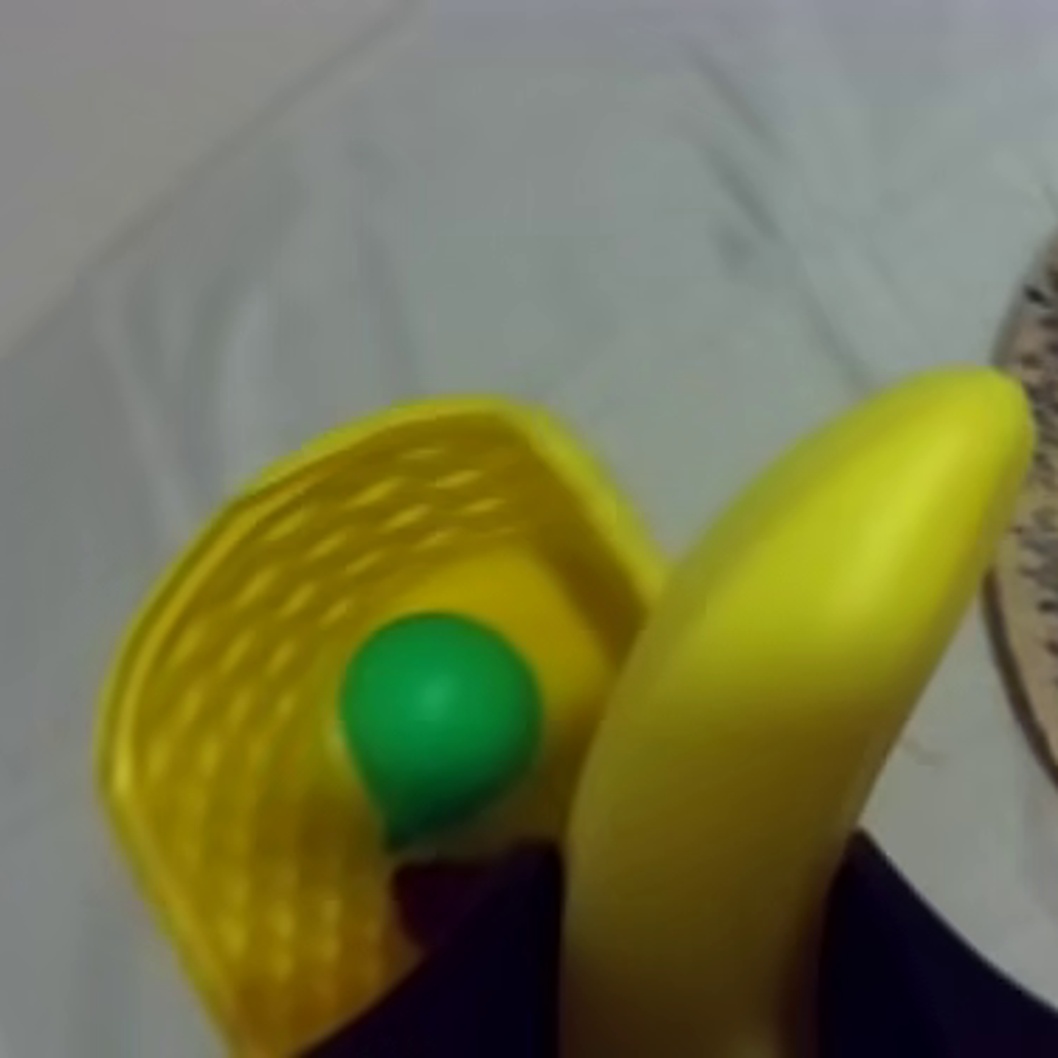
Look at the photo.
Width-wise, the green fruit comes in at 6.4 cm.
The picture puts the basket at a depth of 33.4 cm.
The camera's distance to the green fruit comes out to 32.7 cm.
